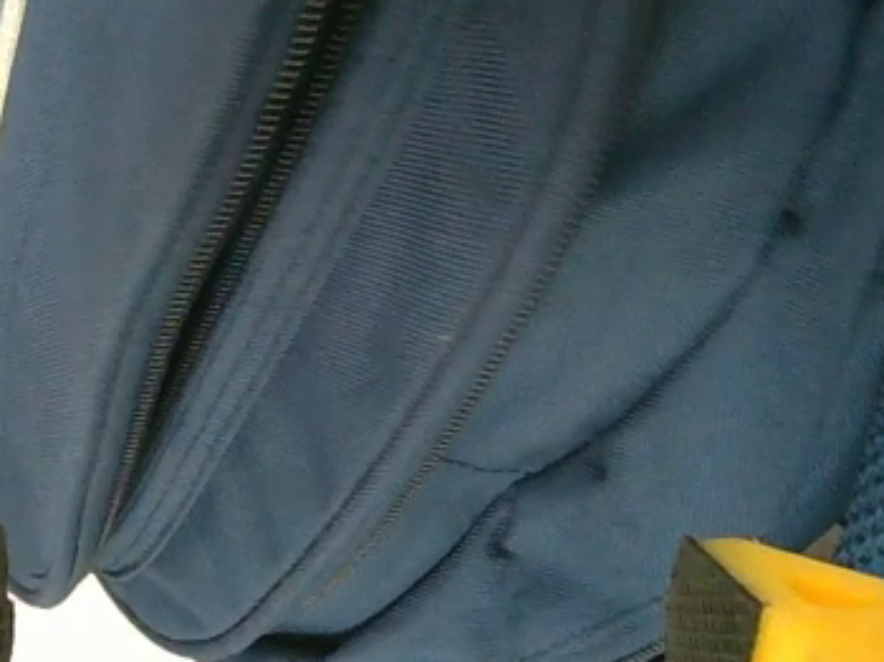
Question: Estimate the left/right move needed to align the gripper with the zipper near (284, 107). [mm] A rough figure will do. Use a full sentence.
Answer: The side-to-side move that centers the gripper on the zipper near (284, 107) is 8 mm to the left.

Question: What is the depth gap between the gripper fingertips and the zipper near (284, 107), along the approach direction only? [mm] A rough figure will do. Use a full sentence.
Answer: The approach depth from the fingertips to the zipper near (284, 107) is about 58 mm.

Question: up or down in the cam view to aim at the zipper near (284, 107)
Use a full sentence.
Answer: In my own camera frame, to point at the zipper near (284, 107) I have to go up.

